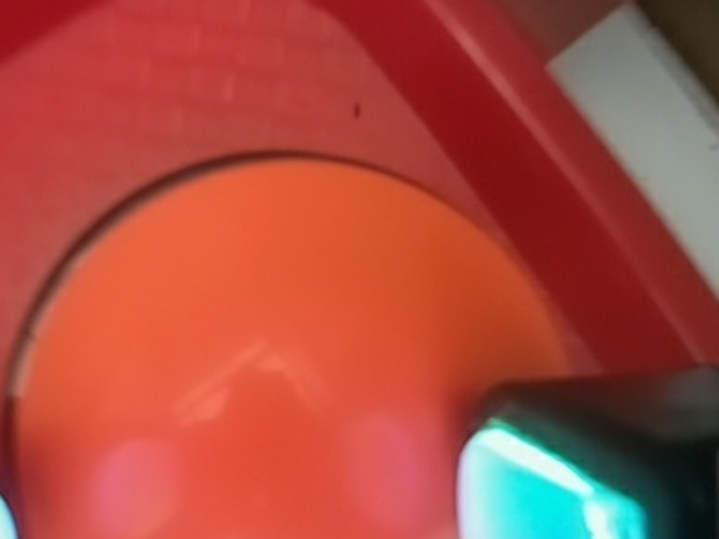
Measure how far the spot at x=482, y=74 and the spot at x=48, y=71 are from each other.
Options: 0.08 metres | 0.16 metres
0.08 metres
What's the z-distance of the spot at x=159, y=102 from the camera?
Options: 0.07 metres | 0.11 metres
0.11 metres
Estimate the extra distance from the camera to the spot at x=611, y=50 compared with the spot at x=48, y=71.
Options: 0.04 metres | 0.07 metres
0.04 metres
